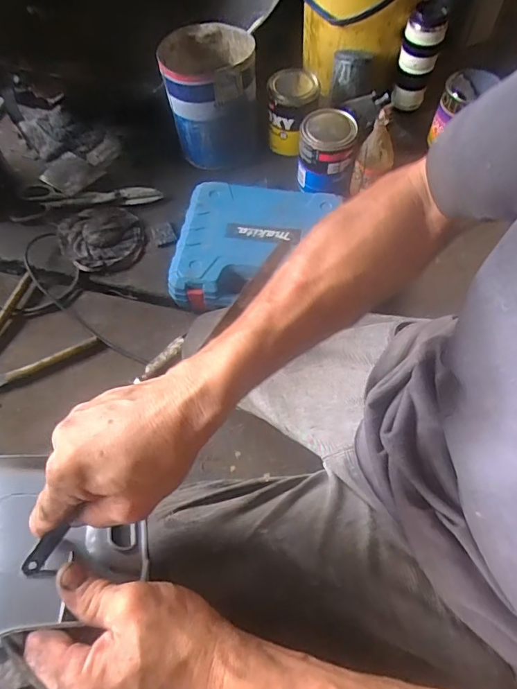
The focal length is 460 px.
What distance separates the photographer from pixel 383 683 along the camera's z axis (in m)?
0.26

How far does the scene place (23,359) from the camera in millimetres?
728

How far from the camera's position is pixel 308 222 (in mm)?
759

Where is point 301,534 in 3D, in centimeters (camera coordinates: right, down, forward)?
(3.2, 14.4, 34.5)

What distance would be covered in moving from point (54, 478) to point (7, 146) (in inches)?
37.53

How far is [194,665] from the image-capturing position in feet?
0.81

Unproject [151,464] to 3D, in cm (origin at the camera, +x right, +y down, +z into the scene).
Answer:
(-6.1, 6.8, 26.0)

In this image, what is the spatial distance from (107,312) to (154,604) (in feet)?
1.94

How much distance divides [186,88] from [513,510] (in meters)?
0.78

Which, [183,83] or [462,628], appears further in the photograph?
[183,83]

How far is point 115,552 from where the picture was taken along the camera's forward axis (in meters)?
0.31

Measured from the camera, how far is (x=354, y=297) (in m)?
0.32

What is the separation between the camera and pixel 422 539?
1.083 ft

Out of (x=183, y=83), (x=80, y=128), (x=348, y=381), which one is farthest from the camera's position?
(x=80, y=128)

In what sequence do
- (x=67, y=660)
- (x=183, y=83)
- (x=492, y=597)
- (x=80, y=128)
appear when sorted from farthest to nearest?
(x=80, y=128), (x=183, y=83), (x=492, y=597), (x=67, y=660)

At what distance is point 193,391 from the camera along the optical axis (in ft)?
0.89

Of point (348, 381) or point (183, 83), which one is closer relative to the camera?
point (348, 381)

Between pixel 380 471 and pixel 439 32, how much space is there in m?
0.82

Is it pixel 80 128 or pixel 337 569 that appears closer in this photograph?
pixel 337 569

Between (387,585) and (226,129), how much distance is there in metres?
0.79

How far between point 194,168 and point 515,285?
29.76 inches

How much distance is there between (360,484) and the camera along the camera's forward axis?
1.279 ft

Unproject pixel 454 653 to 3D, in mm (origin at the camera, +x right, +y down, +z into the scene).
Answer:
(131, 207, 305)
